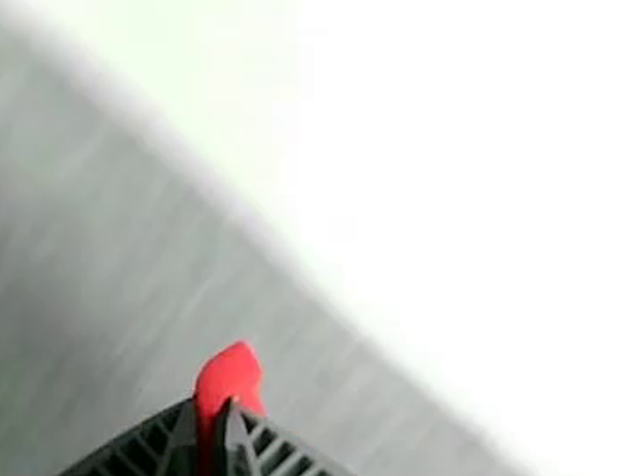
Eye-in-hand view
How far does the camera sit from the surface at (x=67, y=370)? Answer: 29.2 centimetres
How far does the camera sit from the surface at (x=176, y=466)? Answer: 11.9 centimetres
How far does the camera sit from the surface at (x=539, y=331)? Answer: 35.4 centimetres
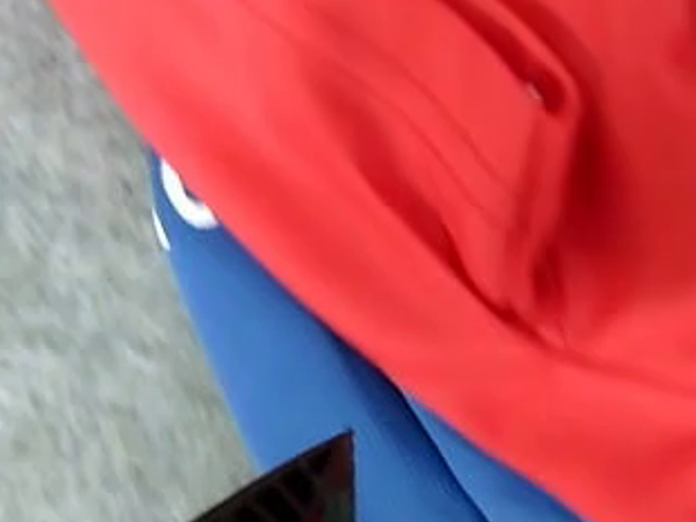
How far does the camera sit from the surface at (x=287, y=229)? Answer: 16.0 centimetres
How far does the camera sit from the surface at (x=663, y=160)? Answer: 16.7 centimetres
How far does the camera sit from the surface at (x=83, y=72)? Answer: 17.5 centimetres
